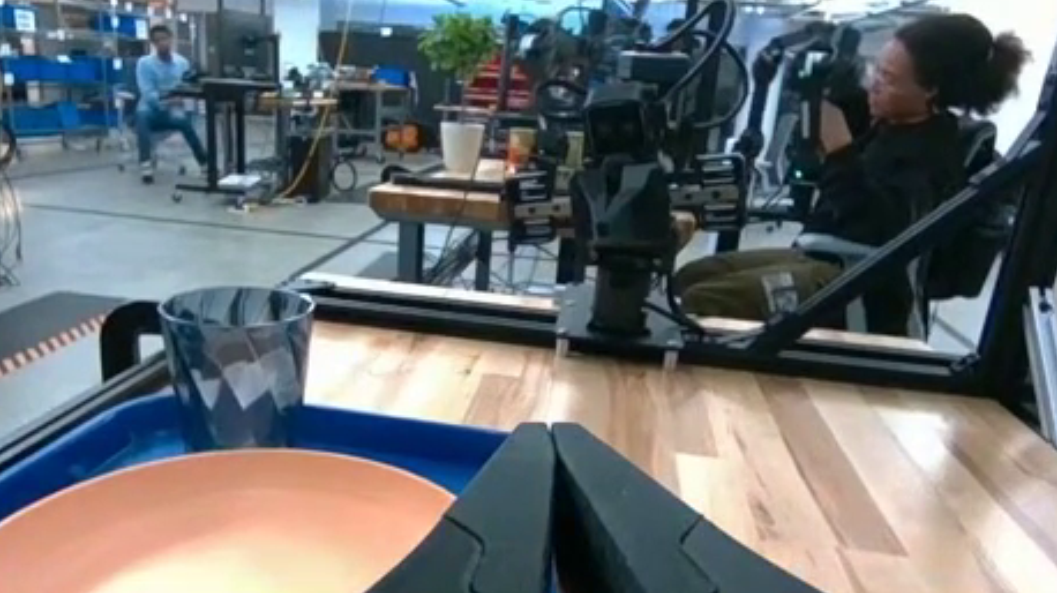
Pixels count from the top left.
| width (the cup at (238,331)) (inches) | 3 |
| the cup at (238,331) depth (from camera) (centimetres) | 42 |
